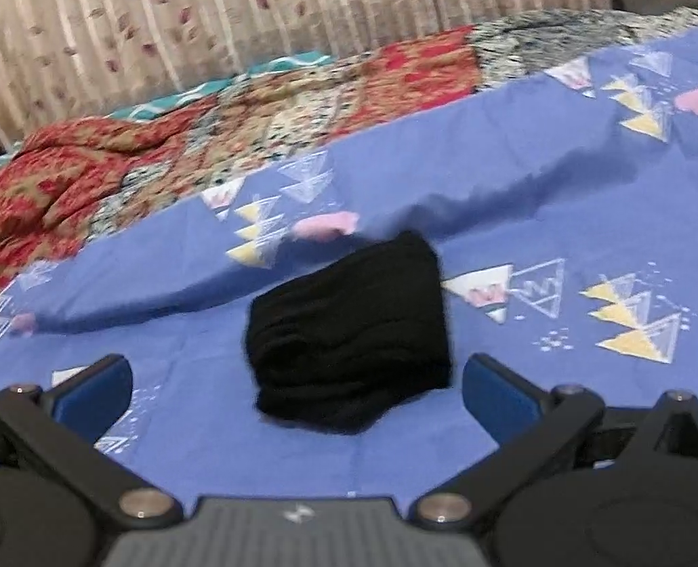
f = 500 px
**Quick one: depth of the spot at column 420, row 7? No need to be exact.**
~1207 mm

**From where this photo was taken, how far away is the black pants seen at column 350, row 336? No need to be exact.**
~467 mm

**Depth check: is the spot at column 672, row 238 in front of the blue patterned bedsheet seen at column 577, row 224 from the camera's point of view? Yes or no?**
Yes

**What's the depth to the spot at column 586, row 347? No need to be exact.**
~432 mm

